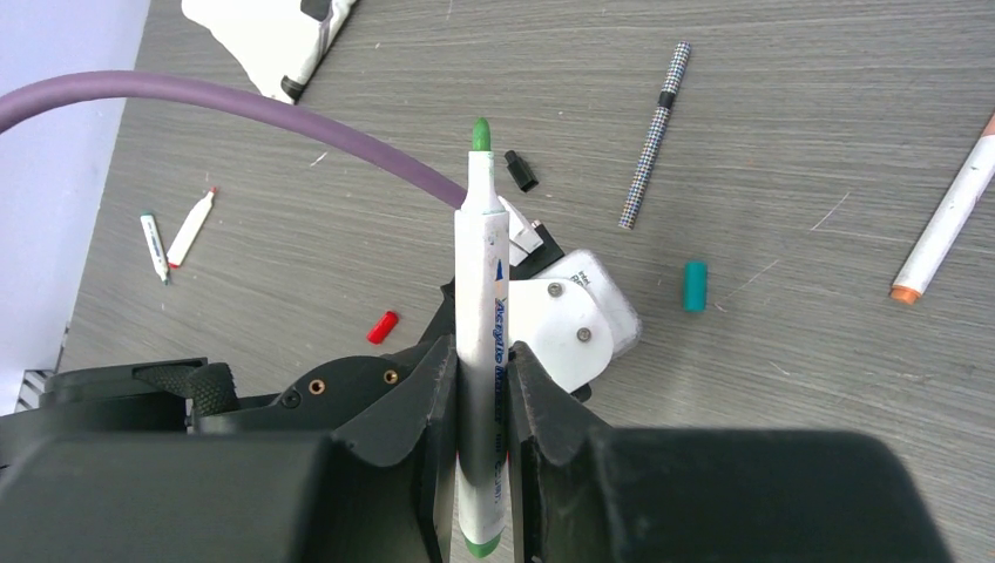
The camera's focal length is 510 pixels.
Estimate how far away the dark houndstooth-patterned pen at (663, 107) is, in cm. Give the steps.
Real size ≈ 13.0 cm
Edges: (625, 228), (684, 42)
Apparent size = sqrt((684 - 625)^2 + (228 - 42)^2) = 195 px
Distance from the camera = focal length * real size / apparent size = 510 * 13.0 / 195 = 34.0 cm
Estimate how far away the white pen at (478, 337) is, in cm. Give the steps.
Real size ≈ 1.2 cm
Edges: (455, 337), (506, 337)
Apparent size = 506 - 455 = 51 px
Distance from the camera = focal length * real size / apparent size = 510 * 1.2 / 51 = 12.0 cm
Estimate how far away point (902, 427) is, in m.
0.264
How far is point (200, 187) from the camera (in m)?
0.598
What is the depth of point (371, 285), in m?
0.453
